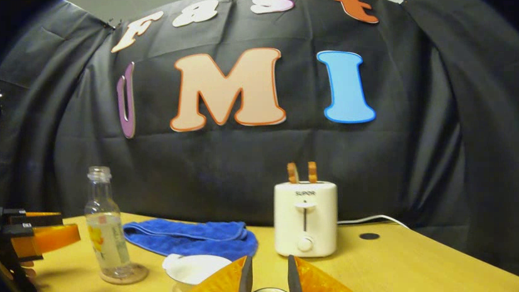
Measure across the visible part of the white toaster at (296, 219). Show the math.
Real size ~ 12.9 cm
Endpoints: (273, 219), (336, 219)
Size in pixels = 336 - 273 = 63 px
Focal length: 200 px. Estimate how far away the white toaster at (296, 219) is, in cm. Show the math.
Distance = focal length * real size / size in pixels = 200 * 12.9 / 63 = 41.0 cm
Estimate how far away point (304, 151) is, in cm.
60.9
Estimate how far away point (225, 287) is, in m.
0.09
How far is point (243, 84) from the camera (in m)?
0.60
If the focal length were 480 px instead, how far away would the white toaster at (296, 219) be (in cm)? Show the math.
Distance = focal length * real size / size in pixels = 480 * 12.9 / 63 = 98.3 cm
